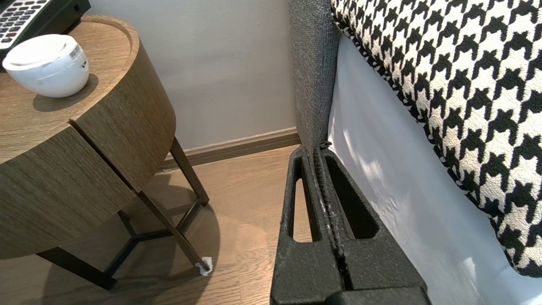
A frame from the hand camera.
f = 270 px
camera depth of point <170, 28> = 613 mm
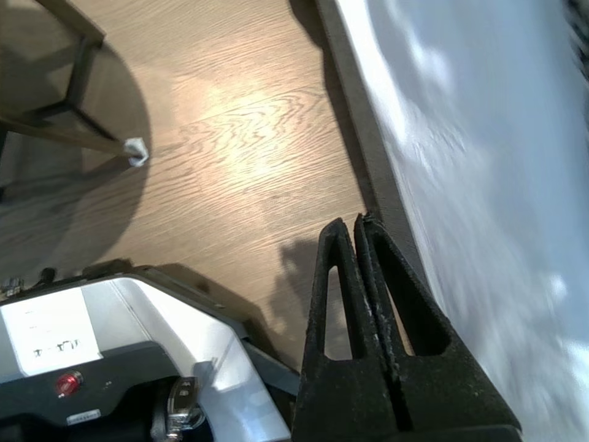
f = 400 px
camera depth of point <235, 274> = 792 mm
